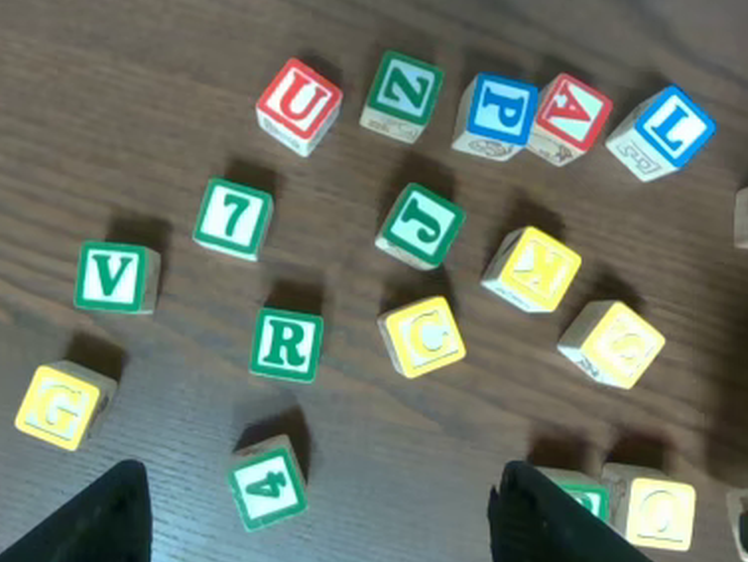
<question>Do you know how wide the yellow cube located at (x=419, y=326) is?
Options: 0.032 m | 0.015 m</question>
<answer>0.032 m</answer>
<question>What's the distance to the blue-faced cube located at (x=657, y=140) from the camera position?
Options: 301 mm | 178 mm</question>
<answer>301 mm</answer>
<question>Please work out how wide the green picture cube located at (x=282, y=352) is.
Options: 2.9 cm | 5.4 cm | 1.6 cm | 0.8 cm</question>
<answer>2.9 cm</answer>
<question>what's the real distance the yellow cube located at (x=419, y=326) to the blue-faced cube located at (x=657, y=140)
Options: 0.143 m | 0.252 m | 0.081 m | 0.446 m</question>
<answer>0.143 m</answer>
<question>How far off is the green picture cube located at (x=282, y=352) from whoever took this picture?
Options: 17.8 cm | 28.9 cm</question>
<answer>28.9 cm</answer>
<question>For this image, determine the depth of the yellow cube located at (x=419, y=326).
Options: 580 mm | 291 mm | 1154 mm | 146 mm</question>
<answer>291 mm</answer>
